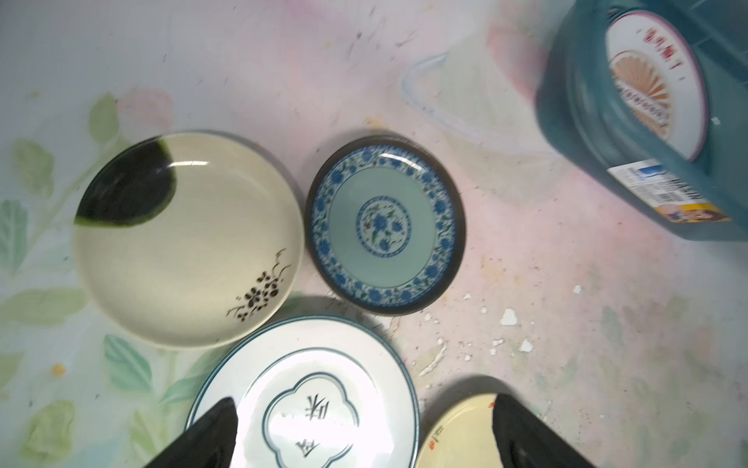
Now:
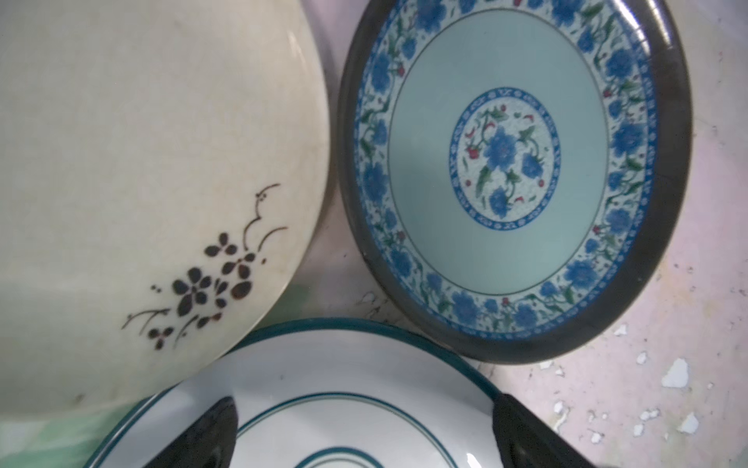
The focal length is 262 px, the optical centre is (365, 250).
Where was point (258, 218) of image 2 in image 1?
[278, 263]
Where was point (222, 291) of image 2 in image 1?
[265, 295]
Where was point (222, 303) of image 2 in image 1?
[266, 300]
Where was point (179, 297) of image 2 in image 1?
[248, 300]
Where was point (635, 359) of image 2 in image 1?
[480, 311]
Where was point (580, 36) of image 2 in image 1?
[406, 170]
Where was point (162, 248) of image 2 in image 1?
[240, 282]
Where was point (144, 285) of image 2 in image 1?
[233, 297]
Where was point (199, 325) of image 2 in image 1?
[258, 309]
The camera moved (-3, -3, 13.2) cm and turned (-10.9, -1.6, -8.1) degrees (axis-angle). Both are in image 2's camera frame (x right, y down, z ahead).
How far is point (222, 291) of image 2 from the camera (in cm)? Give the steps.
In image 1: (265, 295)
Lens distortion: small
Without the rotation = (265, 295) rotated by (10.9, 1.6, 8.1) degrees = (272, 231)
Disparity in y = 231 - 291 = -60 px
Pixels from centre = 231 - 250 = -19 px
Depth = (focal length * move down - pixels from centre * move ahead) / disparity = (262 * (-3) - (-19) * 13.2) / (-60) = (-786 - (-250.8)) / (-60) = -535.2 / (-60) = 8.9 cm
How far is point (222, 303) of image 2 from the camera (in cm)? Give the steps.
In image 1: (266, 300)
Lens distortion: small
Without the rotation = (266, 300) rotated by (10.9, 1.6, 8.1) degrees = (273, 236)
Disparity in y = 236 - 303 = -67 px
Pixels from centre = 236 - 250 = -14 px
Depth = (focal length * move down - pixels from centre * move ahead) / disparity = (262 * (-3) - (-14) * 13.2) / (-67) = (-786 - (-184.8)) / (-67) = -601.2 / (-67) = 9.0 cm
